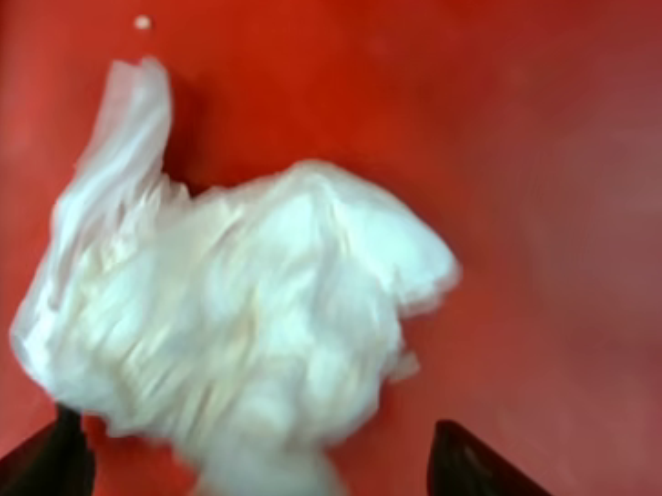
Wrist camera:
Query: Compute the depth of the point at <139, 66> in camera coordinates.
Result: I'd say 8.5 cm.
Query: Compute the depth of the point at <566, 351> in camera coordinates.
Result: I'd say 11.4 cm.
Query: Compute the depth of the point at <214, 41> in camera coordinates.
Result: I'd say 8.9 cm.
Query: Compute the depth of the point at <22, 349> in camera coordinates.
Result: I'd say 8.3 cm.
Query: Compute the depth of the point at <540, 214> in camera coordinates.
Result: I'd say 10.6 cm.
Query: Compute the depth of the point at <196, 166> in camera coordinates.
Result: I'd say 9.3 cm.
